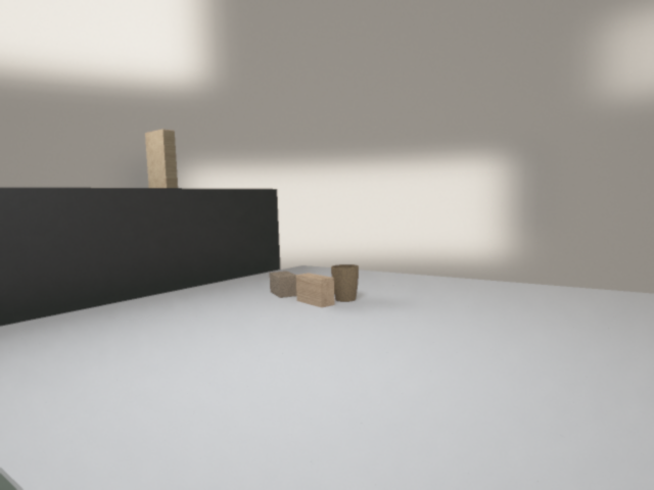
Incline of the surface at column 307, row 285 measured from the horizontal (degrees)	90
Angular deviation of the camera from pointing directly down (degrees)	84
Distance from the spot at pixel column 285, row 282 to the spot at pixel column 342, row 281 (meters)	0.14
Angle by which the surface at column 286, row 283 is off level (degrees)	90
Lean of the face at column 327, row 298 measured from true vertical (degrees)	0
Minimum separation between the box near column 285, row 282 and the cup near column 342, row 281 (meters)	0.09
